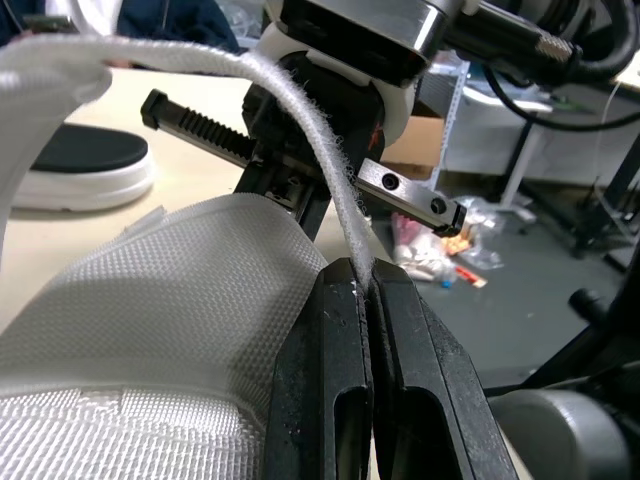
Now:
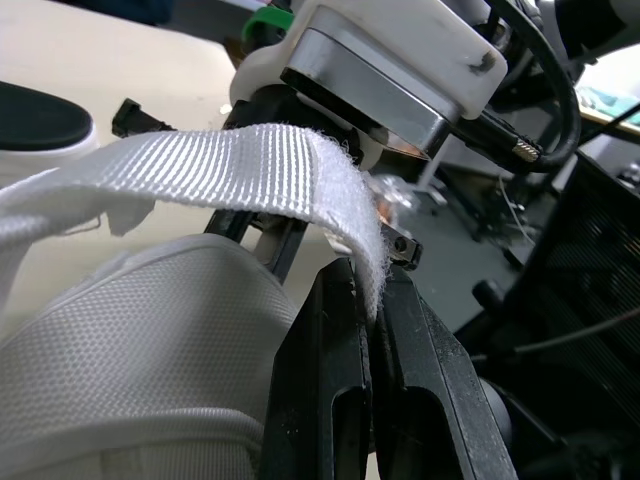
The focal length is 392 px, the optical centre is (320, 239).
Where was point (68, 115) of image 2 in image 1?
[127, 143]
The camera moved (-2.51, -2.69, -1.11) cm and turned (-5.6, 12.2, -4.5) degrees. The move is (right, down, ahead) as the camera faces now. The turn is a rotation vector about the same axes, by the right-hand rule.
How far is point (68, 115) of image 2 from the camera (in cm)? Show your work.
Same point in image 1: (127, 143)
Lens distortion: small
Corrected for the turn = (127, 143) rotated by (5.6, -12.2, 4.5) degrees = (12, 62)
Shift in x = 12 - 68 = -56 px
Pixels from centre = 12 - 320 = -308 px
Depth = (focal length * move right - pixels from centre * move ahead) / shift = (392 * (-2.51) - (-308) * (-1.11)) / (-56) = (-983.92 - 341.88) / (-56) = -1325.8 / (-56) = 23.7 cm
